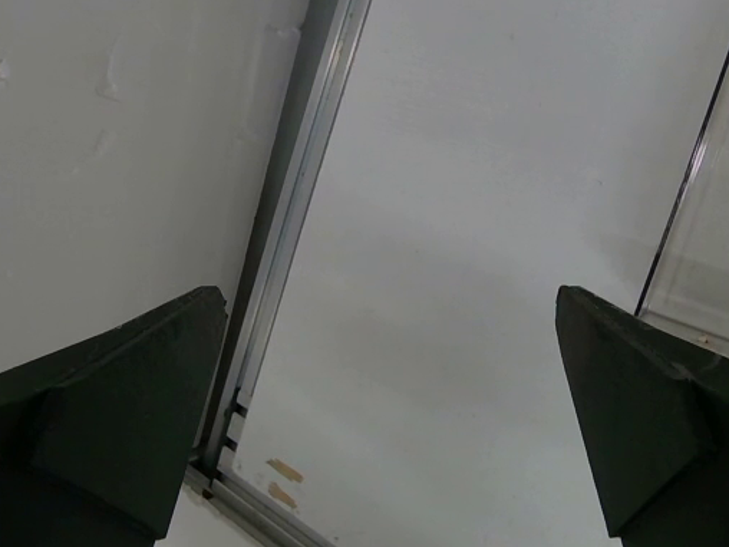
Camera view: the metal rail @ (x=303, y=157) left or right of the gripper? Left
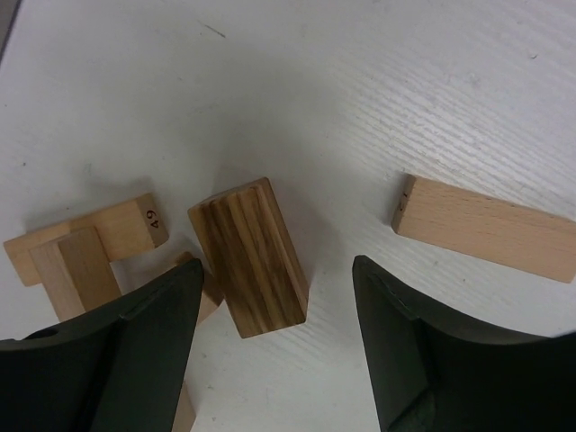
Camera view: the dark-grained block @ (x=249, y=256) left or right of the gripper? Left
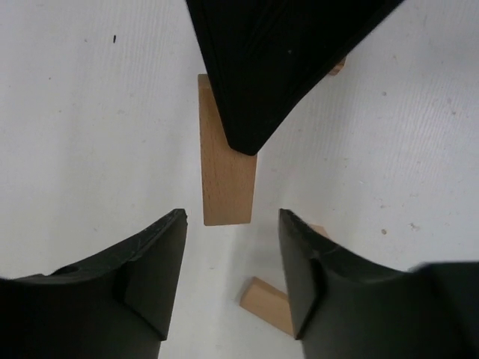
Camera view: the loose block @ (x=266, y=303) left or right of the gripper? Right
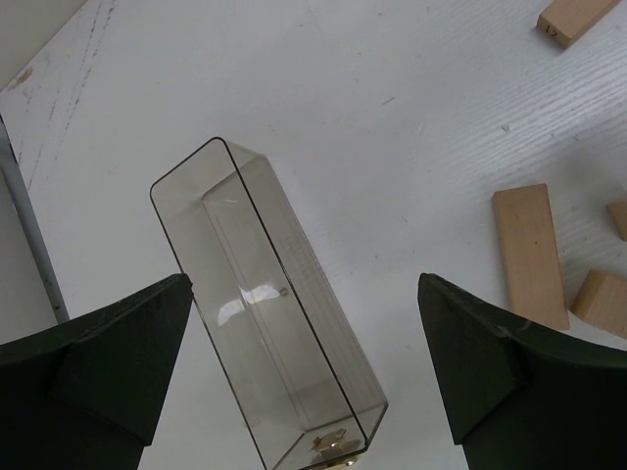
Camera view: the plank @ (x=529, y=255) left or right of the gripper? Right
